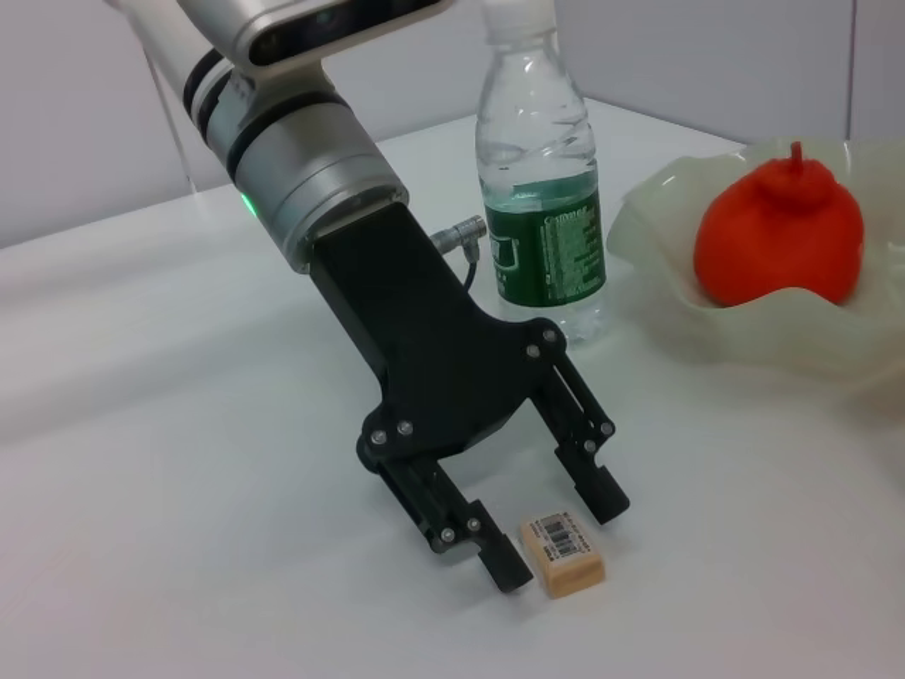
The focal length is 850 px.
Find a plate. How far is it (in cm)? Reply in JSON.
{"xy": [666, 212], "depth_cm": 49.1}
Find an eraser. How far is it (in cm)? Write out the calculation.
Pixel: (560, 552)
Edge pixels: (543, 516), (581, 590)
Size in the image = √((581 − 543)² + (590 − 516)²) = 83 px
Real size ≈ 3.1 cm
Distance from the camera = focal length × real size / size in the image = 850 × 3.1 / 83 = 31.7 cm
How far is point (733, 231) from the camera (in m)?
0.44
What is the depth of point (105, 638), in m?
0.33
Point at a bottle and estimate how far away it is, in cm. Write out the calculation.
Pixel: (543, 197)
Edge pixels: (478, 176), (597, 166)
Size in the image = √((597 − 478)² + (176 − 166)²) = 119 px
Real size ≈ 5.8 cm
Distance from the camera = focal length × real size / size in the image = 850 × 5.8 / 119 = 41.4 cm
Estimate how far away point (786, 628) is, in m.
0.28
